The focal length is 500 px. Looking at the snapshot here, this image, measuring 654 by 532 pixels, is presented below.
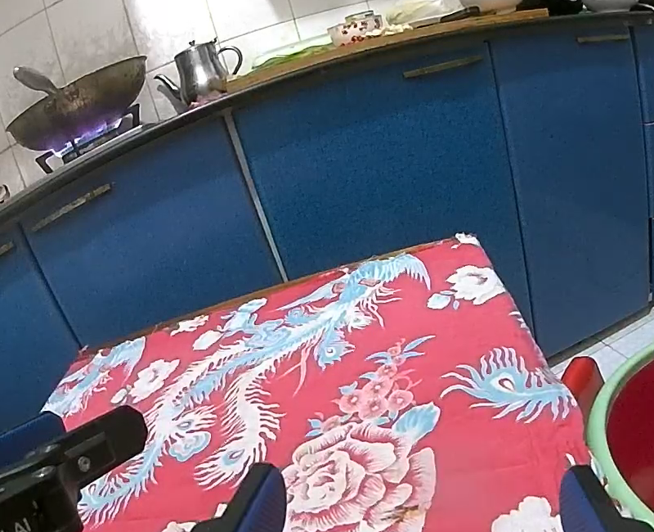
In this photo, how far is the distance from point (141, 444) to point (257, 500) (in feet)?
0.324

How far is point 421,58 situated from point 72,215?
0.621 metres

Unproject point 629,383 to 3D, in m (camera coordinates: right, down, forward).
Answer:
(0.228, 0.085, 0.323)

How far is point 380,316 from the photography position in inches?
18.21

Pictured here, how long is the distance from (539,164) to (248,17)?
80.1 cm

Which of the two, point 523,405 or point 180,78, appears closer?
point 523,405

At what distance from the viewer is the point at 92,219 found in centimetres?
74.9

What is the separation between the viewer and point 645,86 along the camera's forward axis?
913mm

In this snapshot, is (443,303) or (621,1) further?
(621,1)

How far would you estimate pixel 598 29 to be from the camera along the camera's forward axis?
845 millimetres

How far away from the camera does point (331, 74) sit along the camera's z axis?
0.776 meters

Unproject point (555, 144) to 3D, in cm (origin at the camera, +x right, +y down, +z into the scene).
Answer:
(43.9, -25.5, 90.6)

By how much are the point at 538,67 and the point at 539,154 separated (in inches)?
6.90

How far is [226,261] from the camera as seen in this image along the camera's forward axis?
2.715ft

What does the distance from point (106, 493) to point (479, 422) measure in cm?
30.9

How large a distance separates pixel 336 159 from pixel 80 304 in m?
0.490

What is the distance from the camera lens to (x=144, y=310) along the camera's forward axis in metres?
0.813

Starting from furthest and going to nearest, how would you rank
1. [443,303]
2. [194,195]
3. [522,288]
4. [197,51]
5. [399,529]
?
[197,51] → [522,288] → [194,195] → [443,303] → [399,529]

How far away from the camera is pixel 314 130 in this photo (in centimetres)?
79.8

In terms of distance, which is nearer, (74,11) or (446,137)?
(446,137)

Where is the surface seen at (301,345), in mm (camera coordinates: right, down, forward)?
(-25, 73, 463)

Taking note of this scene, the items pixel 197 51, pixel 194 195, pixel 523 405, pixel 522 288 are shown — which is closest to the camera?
pixel 523 405

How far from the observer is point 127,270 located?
78.7 cm
